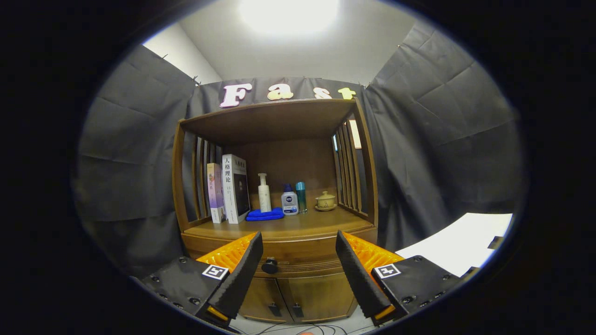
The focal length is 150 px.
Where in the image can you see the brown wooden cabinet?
[279,288]

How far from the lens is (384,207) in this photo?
105.0 cm

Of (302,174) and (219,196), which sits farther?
(302,174)

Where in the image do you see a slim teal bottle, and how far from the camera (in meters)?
[301,196], 0.582 meters

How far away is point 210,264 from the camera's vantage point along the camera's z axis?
0.065 metres

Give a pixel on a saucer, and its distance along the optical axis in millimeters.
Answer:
(325, 209), 566 millimeters

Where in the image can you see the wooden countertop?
(298, 225)

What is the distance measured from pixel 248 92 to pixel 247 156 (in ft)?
3.370

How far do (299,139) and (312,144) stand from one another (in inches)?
2.60

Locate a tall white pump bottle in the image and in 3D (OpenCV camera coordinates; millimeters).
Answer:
(264,192), at (-146, 84, 571)

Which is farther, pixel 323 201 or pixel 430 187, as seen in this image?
pixel 430 187

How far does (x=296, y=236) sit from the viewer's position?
333mm

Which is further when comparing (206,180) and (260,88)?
(260,88)

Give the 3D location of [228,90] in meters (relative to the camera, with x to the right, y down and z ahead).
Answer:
(-0.733, -0.944, 1.173)

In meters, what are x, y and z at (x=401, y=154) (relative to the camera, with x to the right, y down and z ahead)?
(0.744, -0.164, 0.969)

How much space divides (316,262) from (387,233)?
0.947 metres

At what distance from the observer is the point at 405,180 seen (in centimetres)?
89.7

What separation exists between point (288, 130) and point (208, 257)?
565 mm

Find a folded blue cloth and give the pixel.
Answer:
(265, 214)

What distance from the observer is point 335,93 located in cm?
140.9

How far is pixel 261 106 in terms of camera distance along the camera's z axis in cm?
36.9

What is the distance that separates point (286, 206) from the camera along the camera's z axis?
1.824ft

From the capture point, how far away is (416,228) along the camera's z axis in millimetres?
730
